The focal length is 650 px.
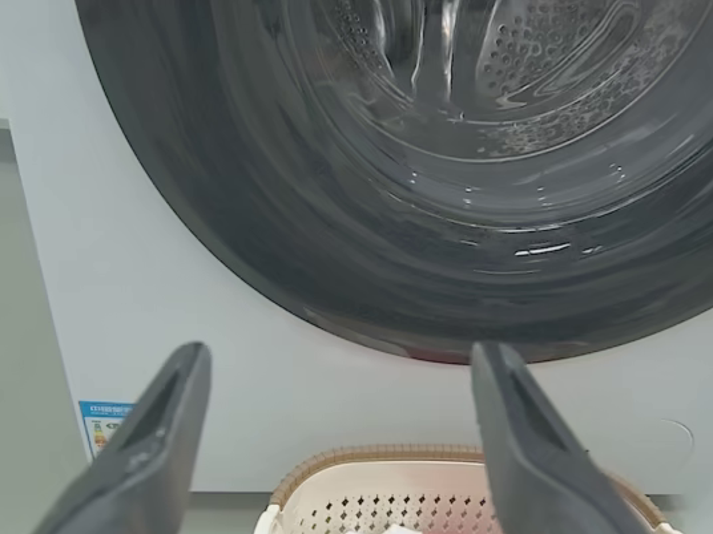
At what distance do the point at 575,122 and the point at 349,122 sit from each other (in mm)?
159

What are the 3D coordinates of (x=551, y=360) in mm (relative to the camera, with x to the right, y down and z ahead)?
(156, 76, 514)

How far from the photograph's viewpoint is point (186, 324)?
18.75 inches

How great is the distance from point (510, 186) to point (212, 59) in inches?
8.21

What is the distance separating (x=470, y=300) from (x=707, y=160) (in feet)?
0.591

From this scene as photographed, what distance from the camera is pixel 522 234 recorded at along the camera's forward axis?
0.444m

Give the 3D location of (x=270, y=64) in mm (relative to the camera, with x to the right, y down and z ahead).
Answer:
(-49, -115, 383)

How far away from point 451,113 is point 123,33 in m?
0.208

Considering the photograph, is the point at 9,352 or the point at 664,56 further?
the point at 9,352

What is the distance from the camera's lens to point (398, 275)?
0.434m

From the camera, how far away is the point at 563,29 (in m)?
0.435

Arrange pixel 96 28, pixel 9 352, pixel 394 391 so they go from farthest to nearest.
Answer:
1. pixel 9 352
2. pixel 394 391
3. pixel 96 28

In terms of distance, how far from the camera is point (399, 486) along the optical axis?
0.501 m

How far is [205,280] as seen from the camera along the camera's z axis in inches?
17.88

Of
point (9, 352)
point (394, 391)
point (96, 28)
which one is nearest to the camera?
point (96, 28)

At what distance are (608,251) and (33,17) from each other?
15.05 inches

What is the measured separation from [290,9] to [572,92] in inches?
7.82

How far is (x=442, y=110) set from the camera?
440 millimetres

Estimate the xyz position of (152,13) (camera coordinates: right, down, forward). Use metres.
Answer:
(-0.106, -0.131, 0.347)

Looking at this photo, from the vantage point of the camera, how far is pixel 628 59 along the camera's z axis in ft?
1.457

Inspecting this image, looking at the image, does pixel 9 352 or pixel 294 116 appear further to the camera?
pixel 9 352

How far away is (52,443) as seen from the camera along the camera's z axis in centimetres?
66.0

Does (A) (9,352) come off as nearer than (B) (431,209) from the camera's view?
No
